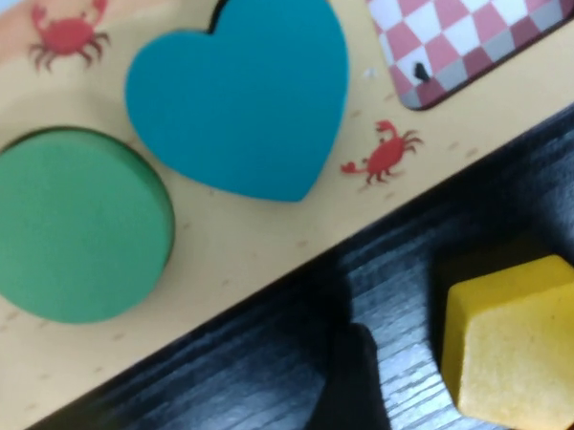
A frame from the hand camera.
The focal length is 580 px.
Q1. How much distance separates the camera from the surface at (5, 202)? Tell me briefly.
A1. Roughly 9.6 cm from the viewpoint.

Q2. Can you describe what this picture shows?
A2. A close-up of colorful shapes, including a heart and a circle, on a sand-colored surface with red crab pictures, beside a yellow block on a dark surface.

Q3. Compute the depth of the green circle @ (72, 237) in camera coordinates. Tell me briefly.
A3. It's 9.9 cm away.

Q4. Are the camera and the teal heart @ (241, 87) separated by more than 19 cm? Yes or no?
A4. no

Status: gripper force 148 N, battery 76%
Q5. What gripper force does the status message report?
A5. The gripper force is 148 N.

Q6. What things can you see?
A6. Teal heart, green circle, yellow block, red crab pictures, checkered piece

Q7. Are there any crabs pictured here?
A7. Yes, red ones.

